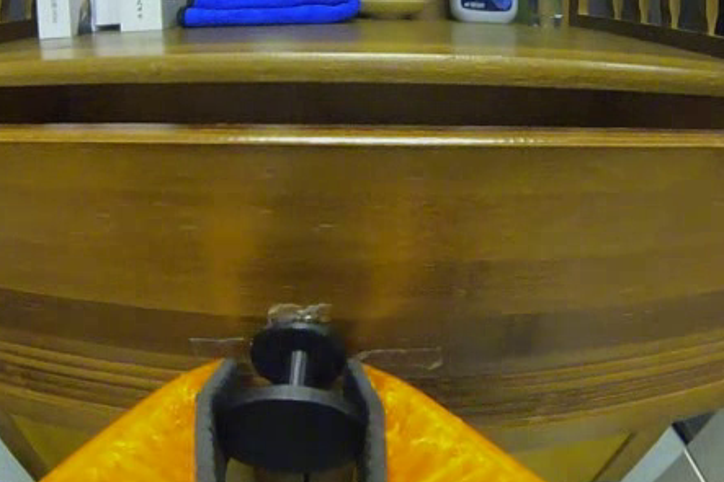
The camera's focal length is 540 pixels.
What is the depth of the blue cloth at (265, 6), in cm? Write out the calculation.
Physical span ≈ 13.3 cm
Edges: (186, 9), (358, 3)
Apparent span = √((358 − 186)² + (9 − 3)²) = 172 px
Depth = focal length × physical span / apparent span = 540 × 13.3 / 172 = 41.8 cm
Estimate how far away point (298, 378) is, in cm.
13.0
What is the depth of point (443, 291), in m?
0.137
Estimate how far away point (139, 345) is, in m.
0.151
